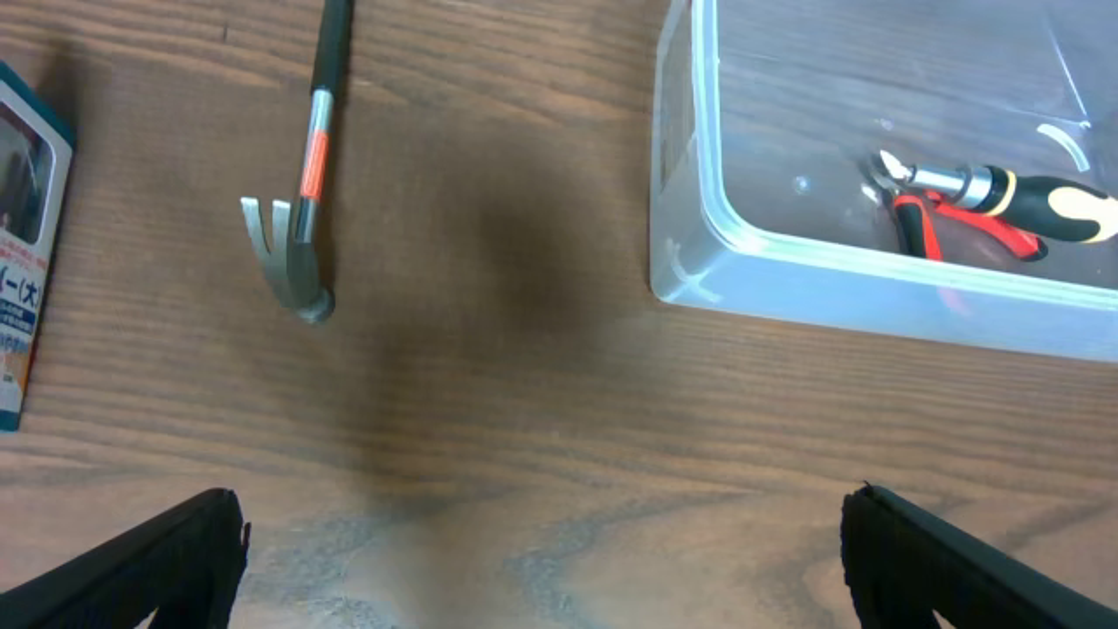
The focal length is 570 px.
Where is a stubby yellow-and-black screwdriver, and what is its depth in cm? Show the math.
Position in the image: (1050, 207)
Opposite edges: (993, 216), (1004, 170)
Span in pixels = sqrt((1004 - 993)^2 + (216 - 170)^2) = 47 px
Real span: about 2.4 cm
Depth = focal length * real span / span in pixels = 570 * 2.4 / 47 = 29.1 cm
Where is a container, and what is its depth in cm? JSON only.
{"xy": [806, 84], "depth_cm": 33.4}
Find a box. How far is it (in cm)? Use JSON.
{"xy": [37, 138], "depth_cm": 22.9}
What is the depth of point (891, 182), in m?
0.32
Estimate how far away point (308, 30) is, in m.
0.29
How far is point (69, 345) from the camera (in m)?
0.23
